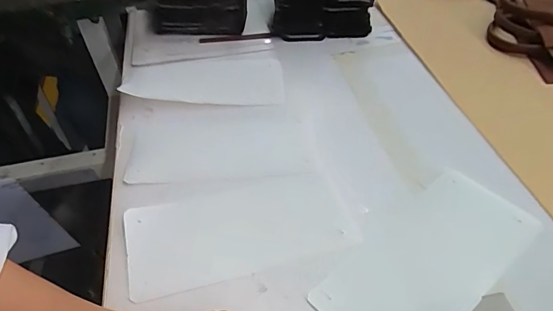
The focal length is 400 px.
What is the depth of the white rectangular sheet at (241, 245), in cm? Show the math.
Edge pixels: (127, 258), (347, 209)
Actual span ≈ 24.2 cm
Apparent span = √((347 − 127)² + (258 − 209)²) = 225 px
Distance from the camera = focal length × actual span / apparent span = 400 × 24.2 / 225 = 43.0 cm
